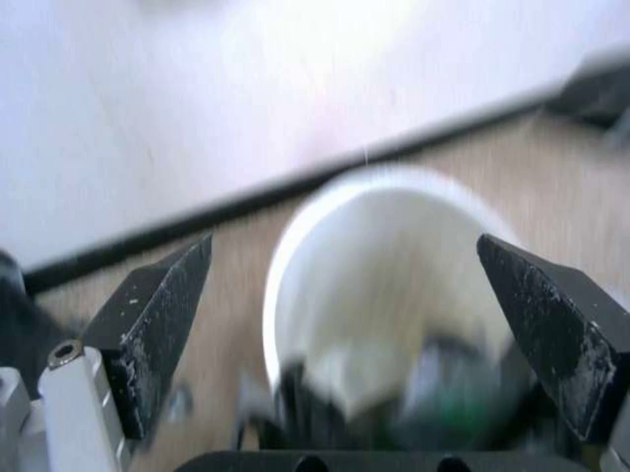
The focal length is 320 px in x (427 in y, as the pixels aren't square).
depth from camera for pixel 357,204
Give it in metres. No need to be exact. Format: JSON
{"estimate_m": 0.35}

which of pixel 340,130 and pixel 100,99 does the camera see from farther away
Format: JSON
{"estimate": "pixel 340,130"}

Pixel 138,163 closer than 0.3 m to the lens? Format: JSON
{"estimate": false}

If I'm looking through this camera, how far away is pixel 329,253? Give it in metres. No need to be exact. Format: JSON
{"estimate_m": 0.37}

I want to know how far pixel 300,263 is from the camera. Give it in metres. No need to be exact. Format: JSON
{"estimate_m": 0.33}

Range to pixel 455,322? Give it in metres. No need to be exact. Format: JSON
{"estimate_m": 0.38}

